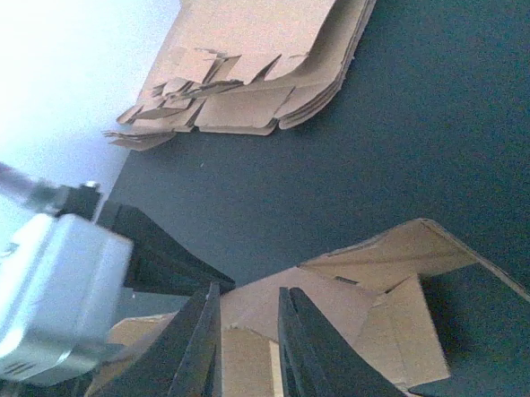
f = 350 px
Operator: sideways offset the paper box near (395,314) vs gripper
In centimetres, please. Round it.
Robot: right by 10
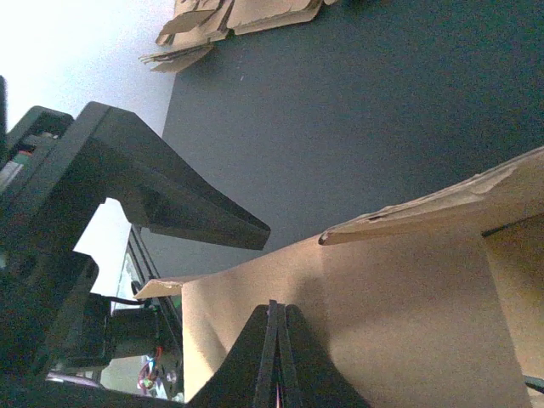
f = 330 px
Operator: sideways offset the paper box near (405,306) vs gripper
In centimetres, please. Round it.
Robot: right by 4
